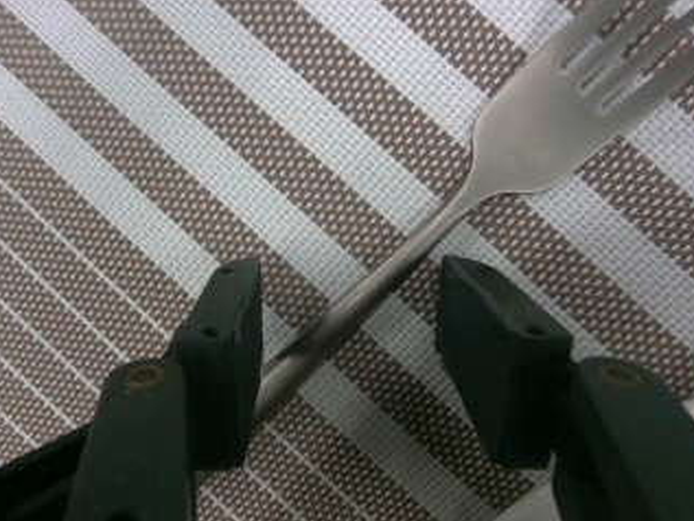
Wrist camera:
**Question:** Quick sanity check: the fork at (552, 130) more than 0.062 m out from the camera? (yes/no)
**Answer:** yes

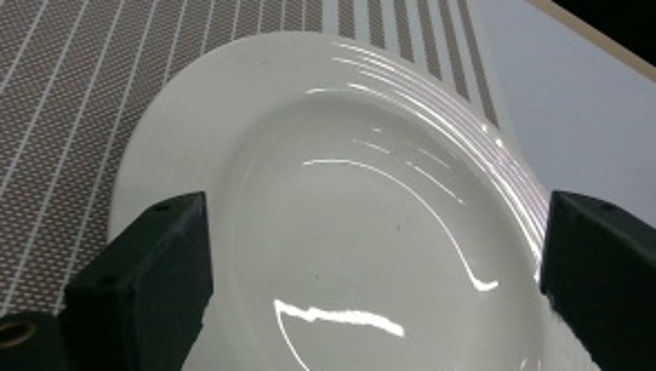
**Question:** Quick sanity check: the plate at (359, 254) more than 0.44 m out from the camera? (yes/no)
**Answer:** no

